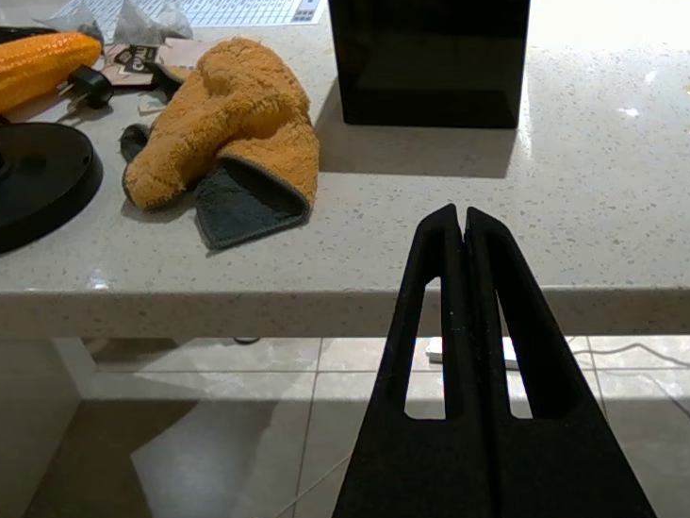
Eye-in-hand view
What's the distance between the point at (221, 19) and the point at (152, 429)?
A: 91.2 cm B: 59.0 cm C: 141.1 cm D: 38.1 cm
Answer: A
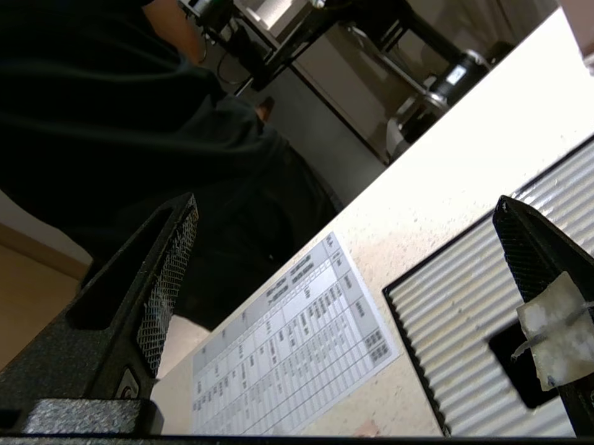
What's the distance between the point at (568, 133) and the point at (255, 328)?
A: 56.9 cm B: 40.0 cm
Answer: B
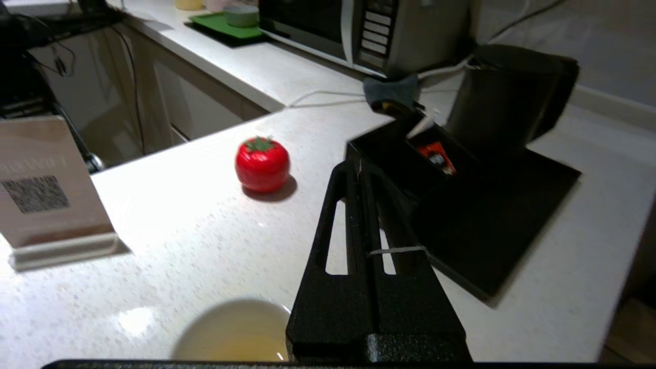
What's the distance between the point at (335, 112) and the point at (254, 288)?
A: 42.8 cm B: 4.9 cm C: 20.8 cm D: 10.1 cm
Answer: A
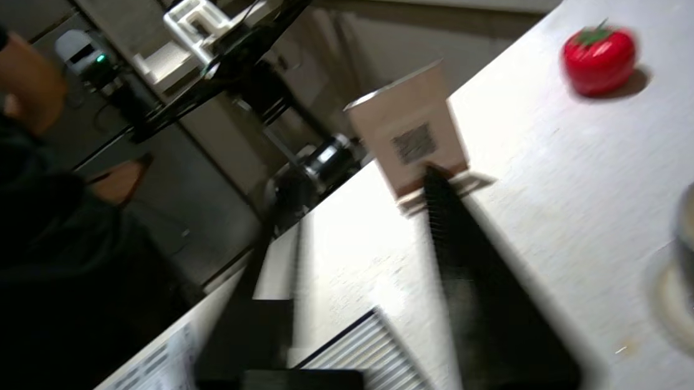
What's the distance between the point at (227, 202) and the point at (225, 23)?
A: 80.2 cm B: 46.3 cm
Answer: A
